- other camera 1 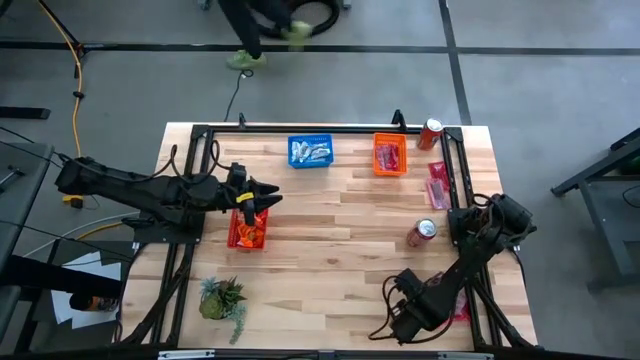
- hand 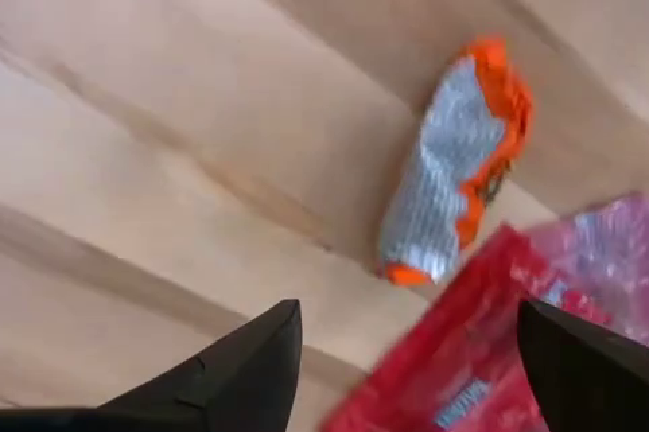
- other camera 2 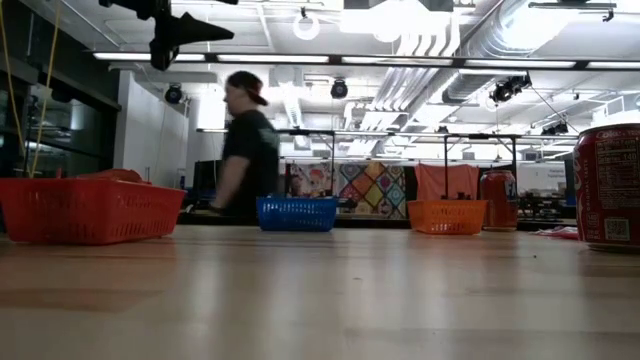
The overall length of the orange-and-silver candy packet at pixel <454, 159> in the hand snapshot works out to 3.0 inches.
